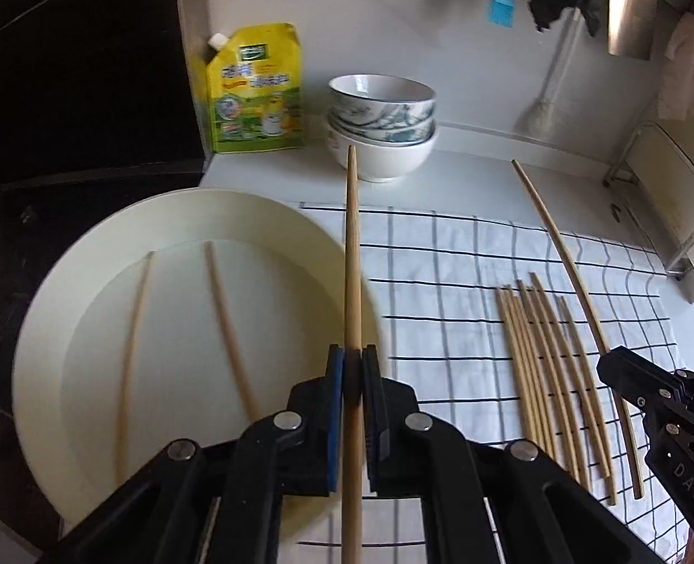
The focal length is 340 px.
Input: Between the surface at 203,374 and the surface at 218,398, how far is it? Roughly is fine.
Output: 2cm
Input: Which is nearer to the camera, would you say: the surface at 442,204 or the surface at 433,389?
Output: the surface at 433,389
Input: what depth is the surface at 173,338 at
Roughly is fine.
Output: 25cm
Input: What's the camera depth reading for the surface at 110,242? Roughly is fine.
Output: 26cm
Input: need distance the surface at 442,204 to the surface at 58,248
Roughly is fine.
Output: 50cm
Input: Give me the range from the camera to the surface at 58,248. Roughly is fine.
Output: 32cm
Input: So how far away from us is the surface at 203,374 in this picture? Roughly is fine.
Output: 24cm
